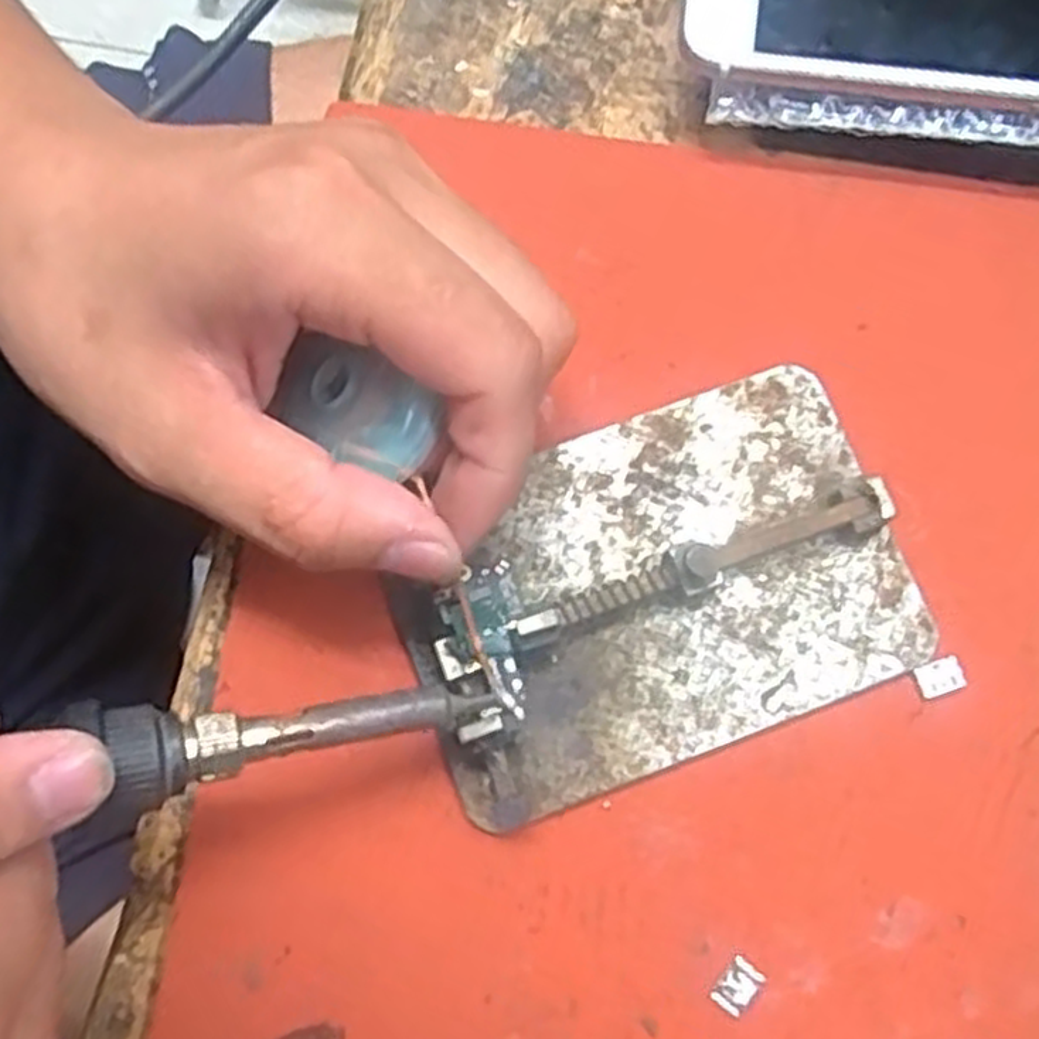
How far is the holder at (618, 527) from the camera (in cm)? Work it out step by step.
Opposite edges: (438, 740), (902, 554)
Actual size ≈ 11.5 cm
Size in pixels = √((902 - 438)² + (740 - 554)²) = 500 px
Focal length ≈ 1010 px
Depth = focal length × actual size / size in pixels = 1010 × 11.5 / 500 = 23.2 cm
